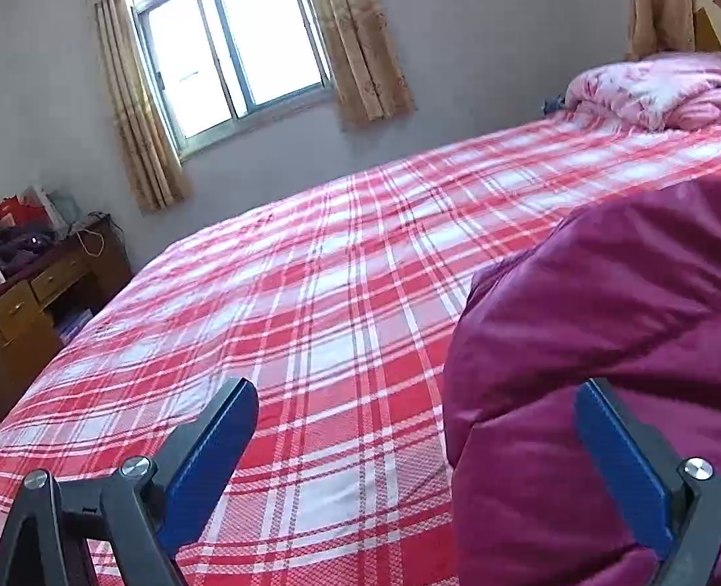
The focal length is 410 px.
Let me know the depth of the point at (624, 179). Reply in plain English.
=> Depth: 51 cm.
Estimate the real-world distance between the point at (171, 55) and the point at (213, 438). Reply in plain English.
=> The distance is about 247 cm.
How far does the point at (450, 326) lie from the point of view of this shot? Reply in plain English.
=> 35 cm.
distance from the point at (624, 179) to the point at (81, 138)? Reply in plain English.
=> Approximately 265 cm.
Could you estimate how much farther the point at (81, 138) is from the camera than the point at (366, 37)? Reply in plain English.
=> 26 cm behind.
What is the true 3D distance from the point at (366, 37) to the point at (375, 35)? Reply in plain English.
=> Roughly 4 cm in a straight line.
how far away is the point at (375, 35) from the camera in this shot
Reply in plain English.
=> It's 166 cm away.
